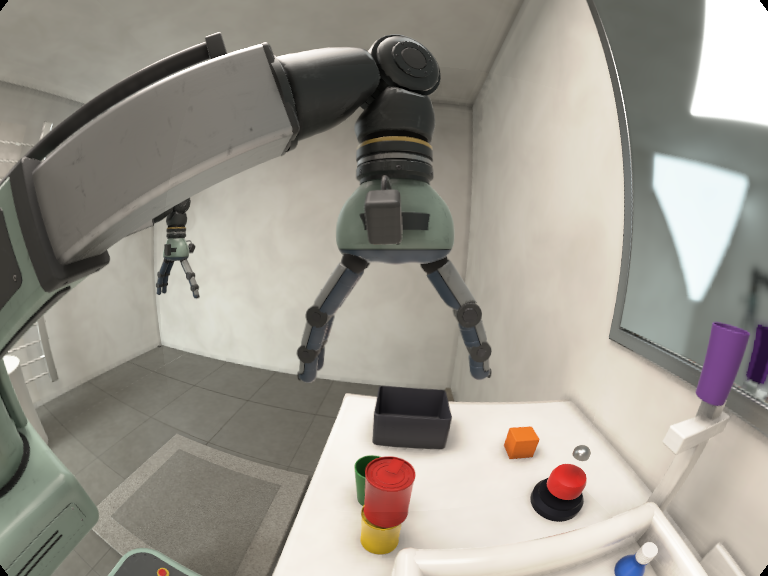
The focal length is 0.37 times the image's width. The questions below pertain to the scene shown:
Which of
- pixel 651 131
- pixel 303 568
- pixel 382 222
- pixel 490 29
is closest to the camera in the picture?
pixel 382 222

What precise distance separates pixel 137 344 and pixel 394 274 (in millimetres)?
2969

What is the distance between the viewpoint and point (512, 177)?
4.163 ft

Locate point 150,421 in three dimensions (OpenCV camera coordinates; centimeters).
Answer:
(-172.7, 98.7, 144.4)

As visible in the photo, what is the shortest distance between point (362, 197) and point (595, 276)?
720mm

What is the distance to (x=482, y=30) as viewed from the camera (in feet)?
3.512

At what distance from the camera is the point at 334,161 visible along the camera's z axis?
2.267 metres

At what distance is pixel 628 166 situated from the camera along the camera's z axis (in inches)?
17.42

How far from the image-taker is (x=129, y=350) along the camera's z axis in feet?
7.214

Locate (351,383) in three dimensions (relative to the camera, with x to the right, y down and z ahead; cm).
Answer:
(-30.4, 89.2, 255.3)

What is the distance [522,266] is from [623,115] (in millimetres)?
797

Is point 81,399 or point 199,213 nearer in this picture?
point 81,399

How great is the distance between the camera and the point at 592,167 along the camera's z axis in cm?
60.4

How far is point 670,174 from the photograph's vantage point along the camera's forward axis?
0.312 m

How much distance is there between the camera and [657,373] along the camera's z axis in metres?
0.355

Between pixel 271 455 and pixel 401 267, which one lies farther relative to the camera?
pixel 401 267

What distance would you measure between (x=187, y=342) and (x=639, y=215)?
3683 millimetres

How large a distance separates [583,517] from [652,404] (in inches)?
10.23

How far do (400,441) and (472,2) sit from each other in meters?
1.803

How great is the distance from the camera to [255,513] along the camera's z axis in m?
0.989

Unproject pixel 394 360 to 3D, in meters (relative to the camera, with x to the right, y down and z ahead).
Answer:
(0.094, 0.651, 2.505)

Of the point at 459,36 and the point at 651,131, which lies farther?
the point at 459,36

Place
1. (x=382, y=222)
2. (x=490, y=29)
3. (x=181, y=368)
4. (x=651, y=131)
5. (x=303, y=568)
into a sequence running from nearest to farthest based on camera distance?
(x=382, y=222) < (x=303, y=568) < (x=651, y=131) < (x=490, y=29) < (x=181, y=368)
